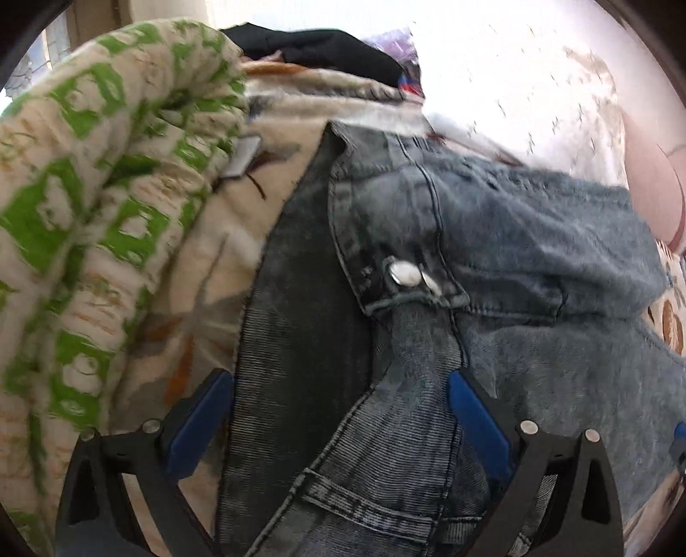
The metal button near (403, 274) lies at roughly 4.5 inches from the camera.
The camera sees point (404, 274) at a depth of 4.5 inches.
Looking through the camera, point (320, 484) is about 3.1 inches away.
Point (209, 154) sits 6.7 inches from the camera.
Measured from the camera, the closer of point (184, 346) and point (176, 178) is point (184, 346).
The distance from the camera to point (166, 287) is 5.6 inches.
The estimated depth of point (460, 423) from the camera is 3.3 inches.
